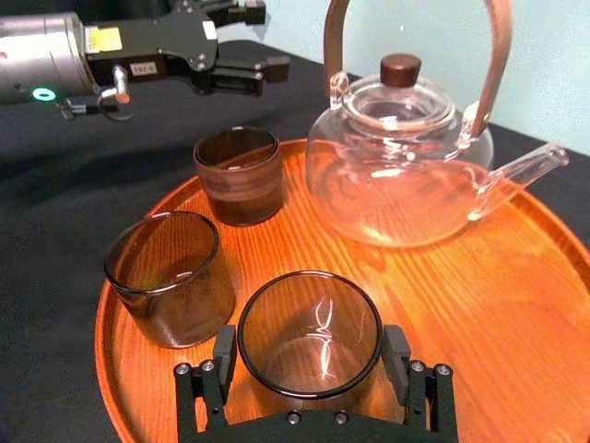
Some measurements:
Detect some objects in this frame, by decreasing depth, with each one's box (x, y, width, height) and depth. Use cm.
1. glass teapot: [305, 0, 263, 247]; 24.1 cm
2. round wooden tray: [95, 140, 495, 303]; 23.4 cm

